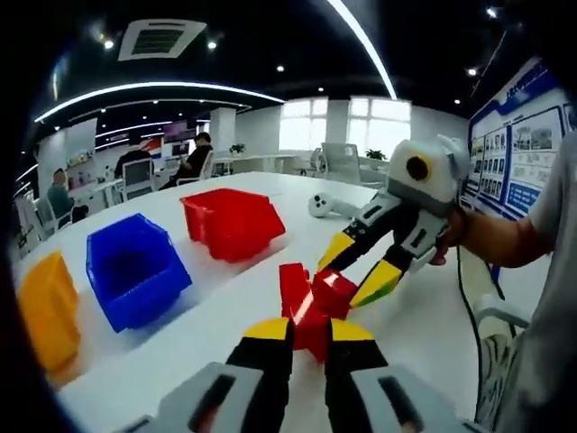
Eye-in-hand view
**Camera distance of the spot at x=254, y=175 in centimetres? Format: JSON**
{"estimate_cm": 107}

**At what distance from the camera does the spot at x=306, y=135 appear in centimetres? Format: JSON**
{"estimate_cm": 478}

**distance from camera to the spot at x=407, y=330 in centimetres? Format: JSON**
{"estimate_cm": 16}

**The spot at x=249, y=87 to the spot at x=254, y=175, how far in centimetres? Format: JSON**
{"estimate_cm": 410}

